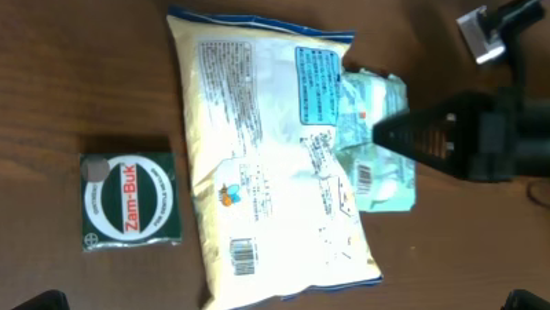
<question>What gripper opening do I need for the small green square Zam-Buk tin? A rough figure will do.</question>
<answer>About 59 mm.</answer>
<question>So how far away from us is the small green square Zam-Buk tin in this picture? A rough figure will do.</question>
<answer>About 294 mm.</answer>
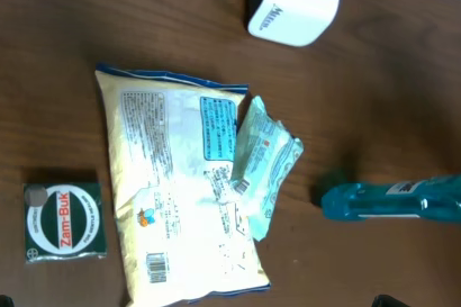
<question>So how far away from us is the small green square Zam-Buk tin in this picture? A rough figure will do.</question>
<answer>About 294 mm.</answer>
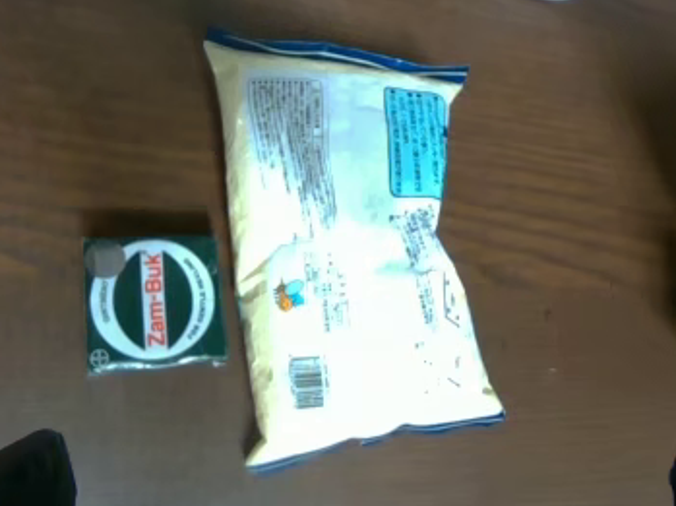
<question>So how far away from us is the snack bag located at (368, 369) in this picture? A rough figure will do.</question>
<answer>About 305 mm.</answer>
